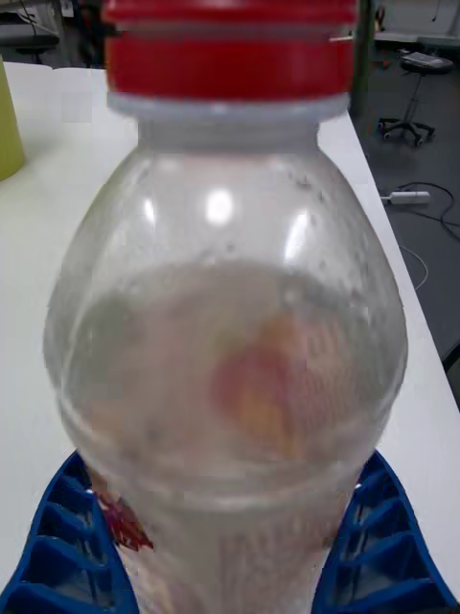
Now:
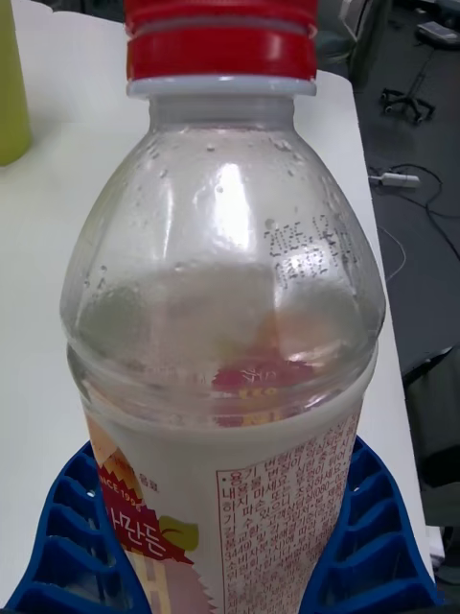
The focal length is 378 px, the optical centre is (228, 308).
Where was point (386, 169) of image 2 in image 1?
[394, 188]
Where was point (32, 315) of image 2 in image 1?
[12, 306]
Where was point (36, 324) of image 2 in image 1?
[16, 314]
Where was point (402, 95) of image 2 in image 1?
[398, 121]
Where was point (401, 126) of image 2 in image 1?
[402, 149]
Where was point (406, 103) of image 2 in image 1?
[404, 127]
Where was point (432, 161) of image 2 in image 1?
[439, 177]
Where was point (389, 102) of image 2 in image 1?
[386, 129]
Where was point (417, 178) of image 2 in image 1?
[428, 194]
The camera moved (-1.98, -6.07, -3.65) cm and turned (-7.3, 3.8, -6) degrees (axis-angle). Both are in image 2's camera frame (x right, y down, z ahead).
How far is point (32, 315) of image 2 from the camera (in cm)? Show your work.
Match in image 1: (12, 306)
Lens distortion: small
Corrected for the turn = (12, 306) rotated by (7.3, -3.8, 6) degrees = (-22, 231)
Shift in y = 231 - 315 = -84 px
Pixels from centre = 231 - 308 = -77 px
Depth = (focal length * move down - pixels from centre * move ahead) / shift = (378 * (-6.07) - (-77) * (-3.65)) / (-84) = (-2294.46 - 281.05) / (-84) = -2575.51 / (-84) = 30.7 cm
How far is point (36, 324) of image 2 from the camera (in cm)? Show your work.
Match in image 1: (16, 314)
Lens distortion: small
Corrected for the turn = (16, 314) rotated by (7.3, -3.8, 6) degrees = (-17, 240)
Shift in y = 240 - 324 = -84 px
Pixels from centre = 240 - 308 = -68 px
Depth = (focal length * move down - pixels from centre * move ahead) / shift = (378 * (-6.07) - (-68) * (-3.65)) / (-84) = (-2294.46 - 248.2) / (-84) = -2542.66 / (-84) = 30.3 cm
